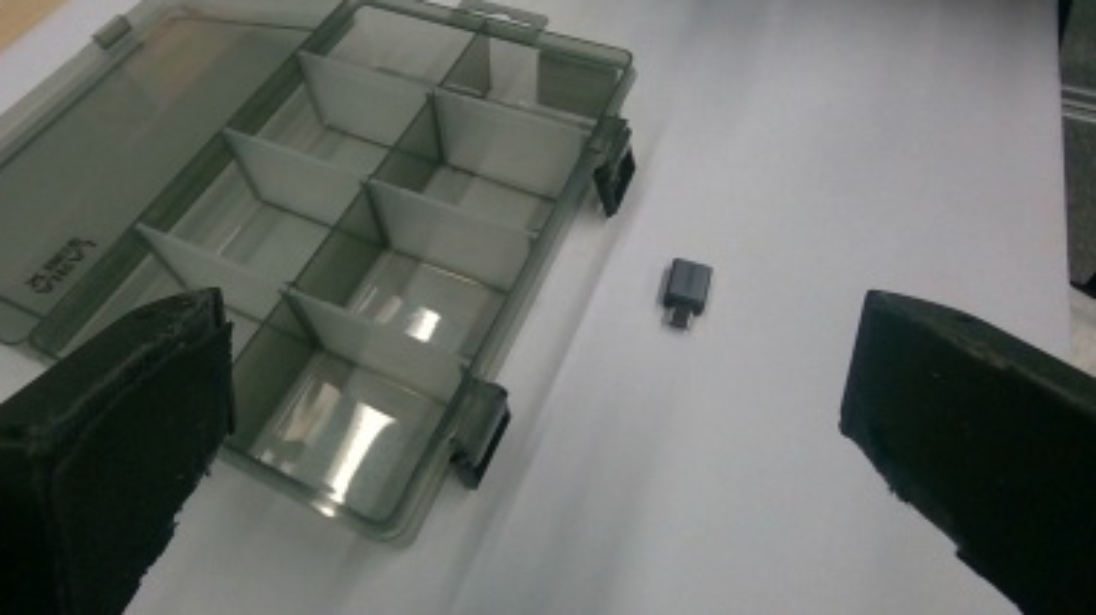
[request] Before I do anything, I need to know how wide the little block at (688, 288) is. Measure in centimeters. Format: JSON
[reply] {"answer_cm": 1.6}
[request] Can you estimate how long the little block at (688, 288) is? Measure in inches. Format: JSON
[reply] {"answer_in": 1.0}
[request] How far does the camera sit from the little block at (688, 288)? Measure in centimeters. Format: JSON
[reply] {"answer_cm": 22.7}
